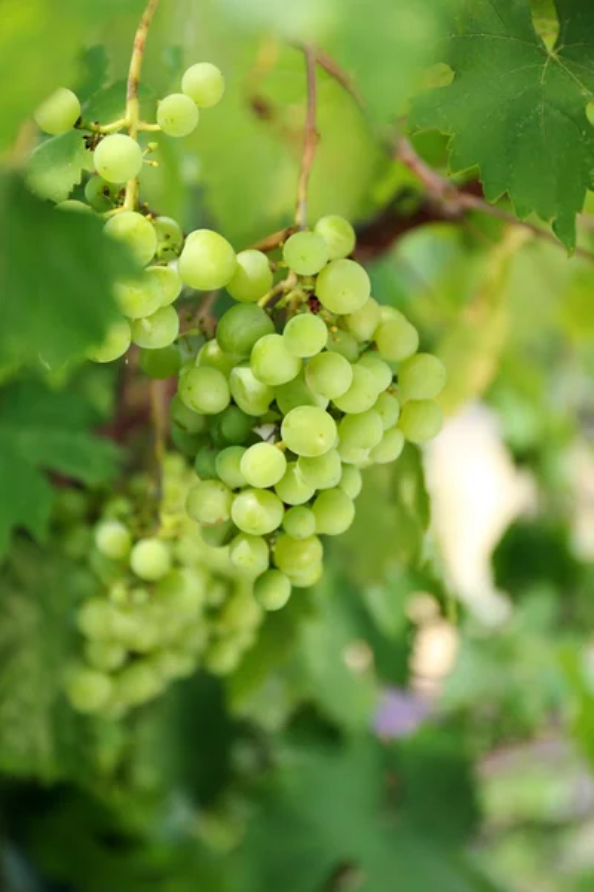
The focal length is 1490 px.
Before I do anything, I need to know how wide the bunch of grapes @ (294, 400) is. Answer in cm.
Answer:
8.5 cm
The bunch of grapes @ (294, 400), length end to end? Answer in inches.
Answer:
5.0 in
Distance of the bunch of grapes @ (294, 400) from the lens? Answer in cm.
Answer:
47.2 cm
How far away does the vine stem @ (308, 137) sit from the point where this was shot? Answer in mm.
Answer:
500 mm
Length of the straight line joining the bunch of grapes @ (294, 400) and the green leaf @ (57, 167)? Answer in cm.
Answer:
10.3 cm
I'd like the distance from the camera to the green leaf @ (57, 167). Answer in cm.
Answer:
44.7 cm
